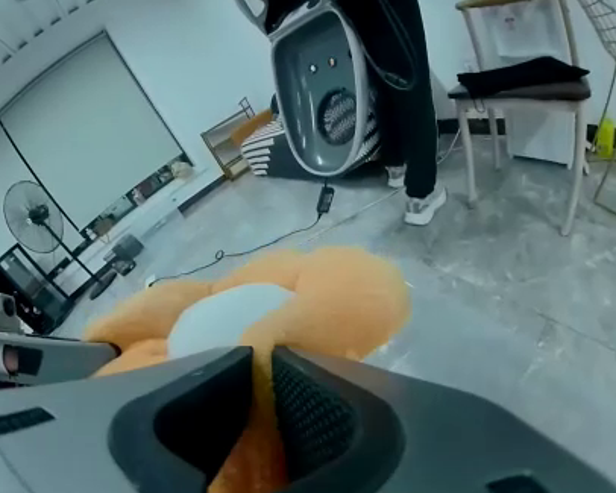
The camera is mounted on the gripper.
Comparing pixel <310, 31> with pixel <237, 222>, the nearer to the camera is pixel <310, 31>.
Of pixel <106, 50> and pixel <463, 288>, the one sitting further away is pixel <106, 50>.
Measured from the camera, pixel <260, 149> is 1.82 m away.
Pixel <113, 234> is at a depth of 2.21 m.
